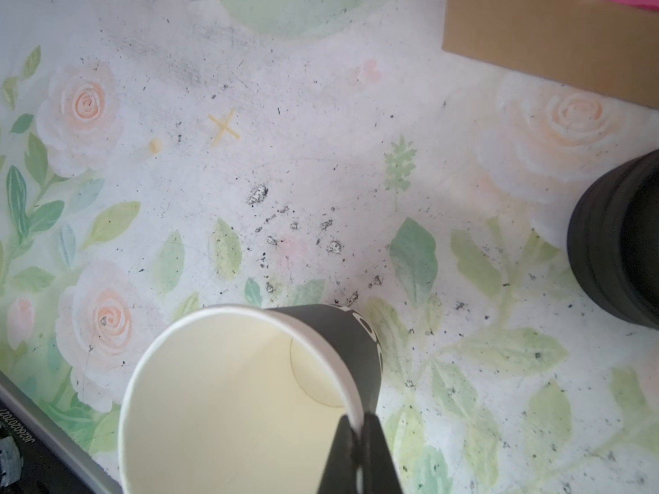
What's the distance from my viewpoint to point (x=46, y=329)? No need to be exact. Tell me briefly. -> The distance from the camera to point (x=46, y=329) is 289 mm.
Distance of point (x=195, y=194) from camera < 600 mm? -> yes
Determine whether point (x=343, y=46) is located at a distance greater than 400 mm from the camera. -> no
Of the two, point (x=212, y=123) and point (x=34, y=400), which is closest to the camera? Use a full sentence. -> Weighing point (x=212, y=123) against point (x=34, y=400) for camera distance, the nearer is point (x=212, y=123).
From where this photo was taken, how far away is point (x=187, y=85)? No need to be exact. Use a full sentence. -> From the viewpoint of this photo, point (x=187, y=85) is 259 mm away.
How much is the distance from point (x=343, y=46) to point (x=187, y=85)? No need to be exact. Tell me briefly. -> Going straight from point (x=343, y=46) to point (x=187, y=85) covers 130 mm.
